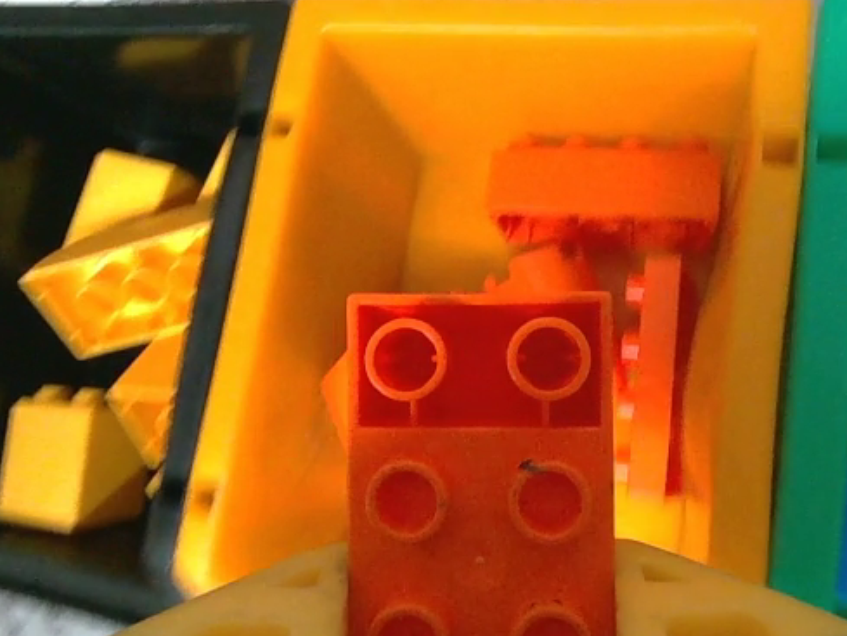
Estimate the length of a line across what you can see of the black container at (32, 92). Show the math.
Actual size: about 18.2 cm
Edges: (3, 585), (112, 7)
Size in the image = sqrt((112 - 3)^2 + (585 - 7)^2) = 588 px
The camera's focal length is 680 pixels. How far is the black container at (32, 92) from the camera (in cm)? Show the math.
Distance = focal length * actual size / size in the image = 680 * 18.2 / 588 = 21.0 cm
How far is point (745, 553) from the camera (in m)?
0.122
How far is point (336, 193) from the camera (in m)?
0.179
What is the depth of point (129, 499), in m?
0.233
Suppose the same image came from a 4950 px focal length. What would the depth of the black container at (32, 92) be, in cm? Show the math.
Distance = focal length * actual size / size in the image = 4950 * 18.2 / 588 = 153.2 cm
